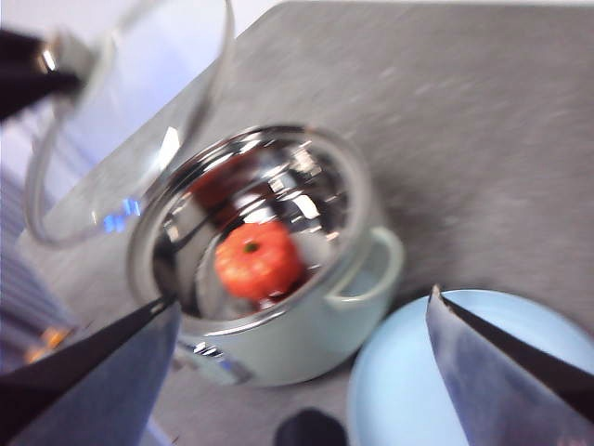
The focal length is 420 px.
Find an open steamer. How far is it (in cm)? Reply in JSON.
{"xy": [307, 343], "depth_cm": 33.2}
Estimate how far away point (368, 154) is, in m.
0.562
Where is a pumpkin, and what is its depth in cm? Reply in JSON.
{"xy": [258, 260], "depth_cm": 37.4}
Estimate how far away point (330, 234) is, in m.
0.458
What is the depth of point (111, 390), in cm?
9.4
